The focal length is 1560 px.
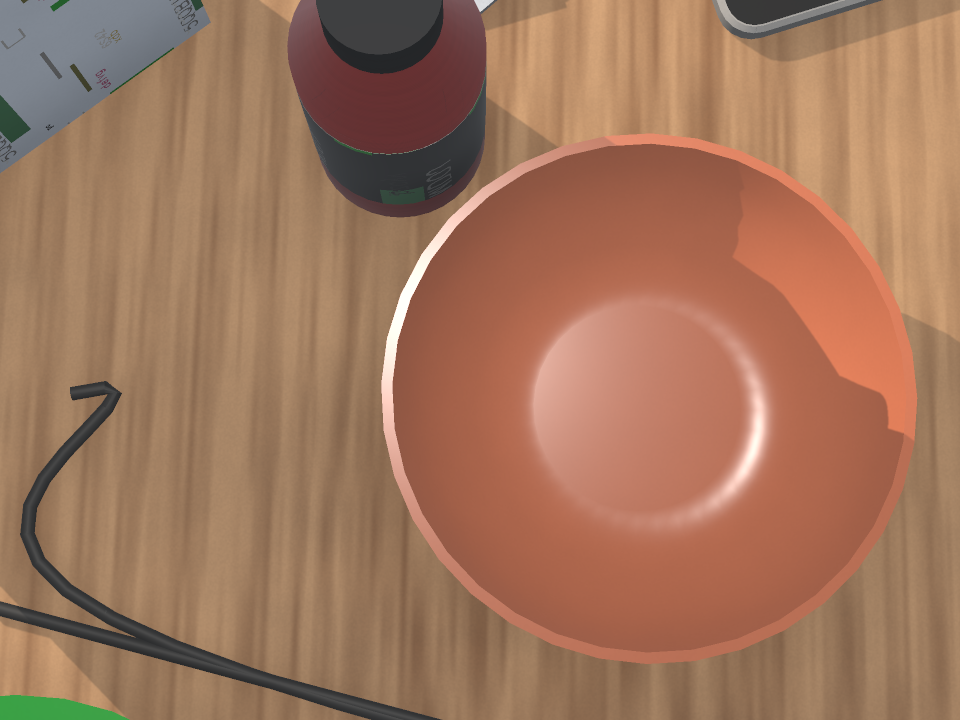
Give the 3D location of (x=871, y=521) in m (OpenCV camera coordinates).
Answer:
(0.106, 0.044, 0.420)

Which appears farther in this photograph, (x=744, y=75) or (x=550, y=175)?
(x=744, y=75)

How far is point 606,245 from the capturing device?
459mm

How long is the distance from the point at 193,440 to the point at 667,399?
14.0 cm

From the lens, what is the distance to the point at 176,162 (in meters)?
0.473

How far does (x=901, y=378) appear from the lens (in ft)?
1.398

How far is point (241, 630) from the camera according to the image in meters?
0.449

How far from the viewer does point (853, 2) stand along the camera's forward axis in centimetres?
47.4

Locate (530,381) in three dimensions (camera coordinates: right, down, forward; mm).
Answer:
(15, 6, 457)

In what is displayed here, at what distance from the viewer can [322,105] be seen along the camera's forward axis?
1.291 feet

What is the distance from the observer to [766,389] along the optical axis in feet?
1.500

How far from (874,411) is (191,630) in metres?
0.204

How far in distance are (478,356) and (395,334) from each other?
3.5 cm

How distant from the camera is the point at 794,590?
0.422 m

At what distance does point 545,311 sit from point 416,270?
0.162ft

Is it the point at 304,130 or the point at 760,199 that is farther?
the point at 304,130
